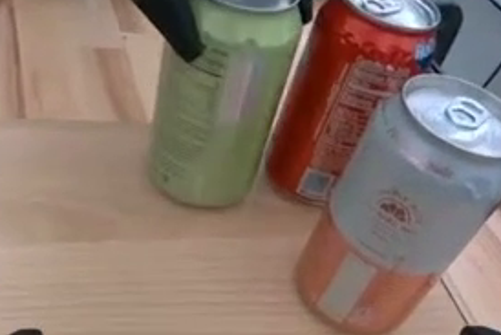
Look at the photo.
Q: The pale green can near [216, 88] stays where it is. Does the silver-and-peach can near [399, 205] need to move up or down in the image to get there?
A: up
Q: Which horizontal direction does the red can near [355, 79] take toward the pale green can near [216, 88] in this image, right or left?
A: left
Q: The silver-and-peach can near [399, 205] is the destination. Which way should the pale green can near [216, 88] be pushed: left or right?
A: right
